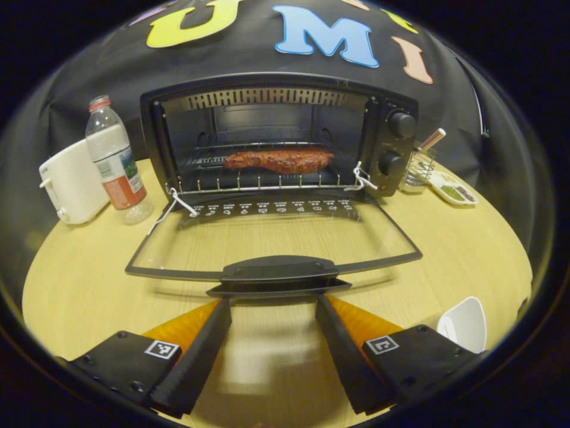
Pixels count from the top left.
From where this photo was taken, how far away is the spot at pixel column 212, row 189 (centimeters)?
24.7
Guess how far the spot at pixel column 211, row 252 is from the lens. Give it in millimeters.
208
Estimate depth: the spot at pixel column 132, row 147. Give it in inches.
17.5
